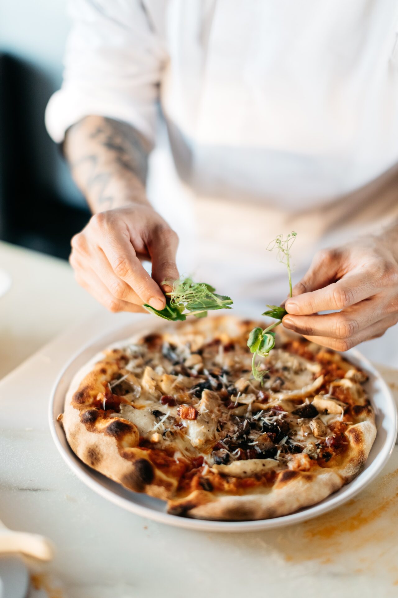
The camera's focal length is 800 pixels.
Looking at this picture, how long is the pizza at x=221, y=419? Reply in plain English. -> It comes to about 27.5 centimetres.
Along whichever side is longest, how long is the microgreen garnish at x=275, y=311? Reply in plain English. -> It's about 13.5 centimetres long.
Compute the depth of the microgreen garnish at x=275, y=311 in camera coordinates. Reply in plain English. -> The microgreen garnish at x=275, y=311 sits about 71.6 centimetres away.
